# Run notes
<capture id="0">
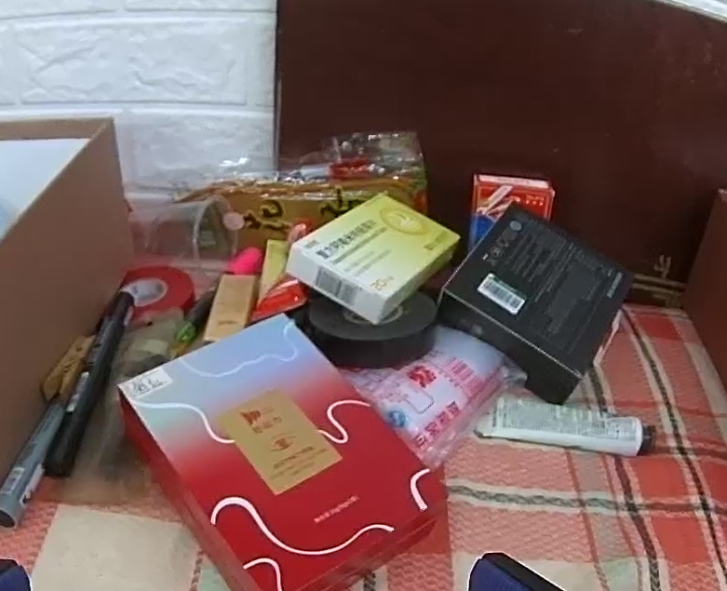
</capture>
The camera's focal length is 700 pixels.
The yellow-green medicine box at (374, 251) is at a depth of 434 mm.
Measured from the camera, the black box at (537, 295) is 429 mm away.
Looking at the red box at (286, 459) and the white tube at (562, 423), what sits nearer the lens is the red box.
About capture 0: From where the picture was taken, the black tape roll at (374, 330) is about 401 mm away.
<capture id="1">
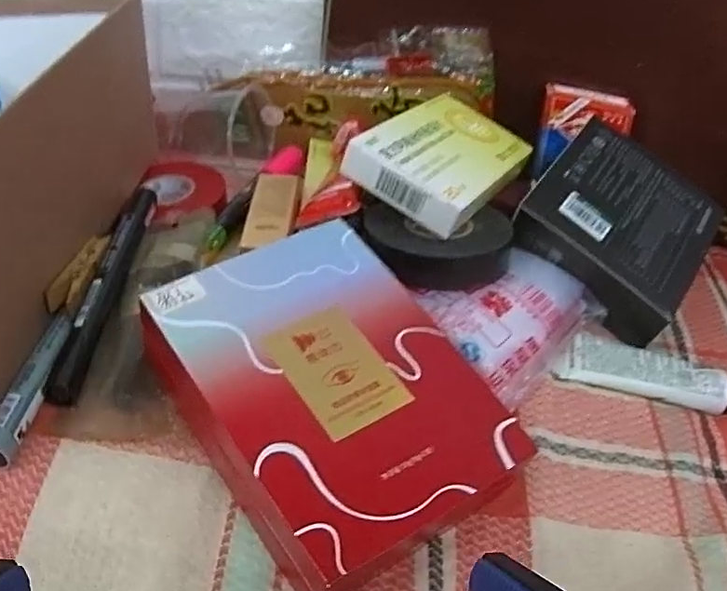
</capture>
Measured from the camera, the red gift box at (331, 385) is 258 mm away.
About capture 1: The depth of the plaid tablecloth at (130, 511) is 252 mm.
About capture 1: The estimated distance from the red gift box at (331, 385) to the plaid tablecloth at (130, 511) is 94 mm.
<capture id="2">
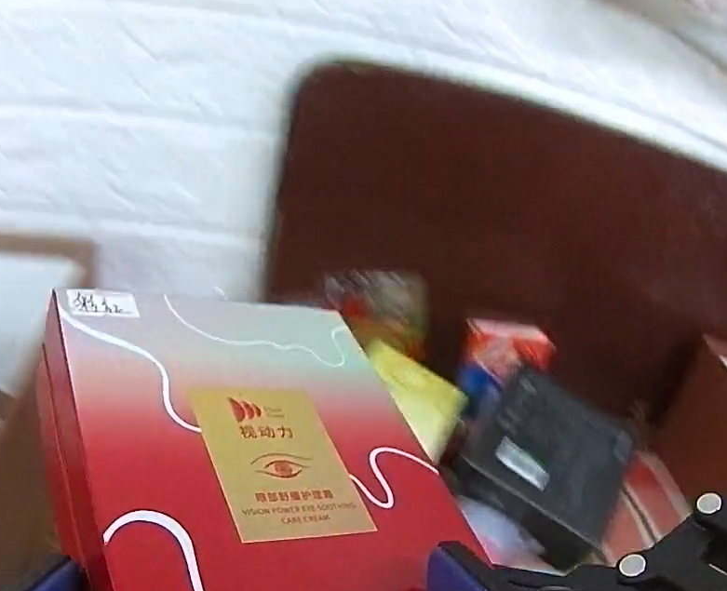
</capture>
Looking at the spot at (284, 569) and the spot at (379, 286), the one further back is the spot at (379, 286).
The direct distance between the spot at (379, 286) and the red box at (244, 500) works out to 338 mm.
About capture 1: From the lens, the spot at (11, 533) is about 232 mm away.
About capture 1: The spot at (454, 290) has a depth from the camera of 339 mm.
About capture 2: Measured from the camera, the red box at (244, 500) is 144 mm away.
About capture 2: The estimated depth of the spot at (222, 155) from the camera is 452 mm.
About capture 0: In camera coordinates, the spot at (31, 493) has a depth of 322 mm.
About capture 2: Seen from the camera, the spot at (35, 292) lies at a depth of 383 mm.
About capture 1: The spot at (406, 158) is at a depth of 350 mm.
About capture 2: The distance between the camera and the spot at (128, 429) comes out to 147 mm.
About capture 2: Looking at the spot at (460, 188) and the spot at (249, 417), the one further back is the spot at (460, 188).
